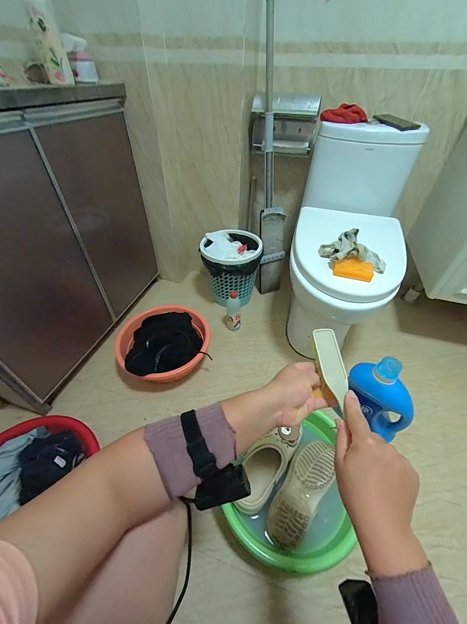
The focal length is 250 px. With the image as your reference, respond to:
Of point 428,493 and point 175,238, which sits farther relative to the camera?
point 175,238

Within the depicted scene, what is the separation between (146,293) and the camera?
1217 mm

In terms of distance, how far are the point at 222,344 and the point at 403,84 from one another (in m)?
1.108

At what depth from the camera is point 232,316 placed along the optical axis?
105.2 cm

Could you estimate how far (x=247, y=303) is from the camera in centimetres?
122.1

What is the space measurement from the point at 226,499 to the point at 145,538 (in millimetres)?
112

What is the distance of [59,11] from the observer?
71.4cm

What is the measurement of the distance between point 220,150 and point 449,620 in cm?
117.6

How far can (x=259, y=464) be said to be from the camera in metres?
0.643

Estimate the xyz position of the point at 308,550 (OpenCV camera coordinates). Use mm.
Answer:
(162, 517, 546)

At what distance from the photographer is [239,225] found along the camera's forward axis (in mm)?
1177

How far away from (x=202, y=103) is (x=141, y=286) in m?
0.765

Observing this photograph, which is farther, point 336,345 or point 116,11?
point 116,11

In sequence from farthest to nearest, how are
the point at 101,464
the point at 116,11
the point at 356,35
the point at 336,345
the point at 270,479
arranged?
the point at 356,35, the point at 116,11, the point at 270,479, the point at 336,345, the point at 101,464

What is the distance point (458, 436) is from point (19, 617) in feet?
3.452

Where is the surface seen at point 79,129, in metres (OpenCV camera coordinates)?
(-0.456, -0.538, 0.744)

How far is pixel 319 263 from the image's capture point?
0.767 metres

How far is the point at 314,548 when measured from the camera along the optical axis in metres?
0.547

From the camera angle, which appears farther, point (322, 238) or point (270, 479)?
point (322, 238)

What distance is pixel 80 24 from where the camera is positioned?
0.726 metres

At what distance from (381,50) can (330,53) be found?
0.510 ft

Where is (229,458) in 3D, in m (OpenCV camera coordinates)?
(-0.005, 0.185, 0.318)

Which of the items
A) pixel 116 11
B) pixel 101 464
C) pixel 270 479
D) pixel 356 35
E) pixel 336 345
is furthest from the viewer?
pixel 356 35
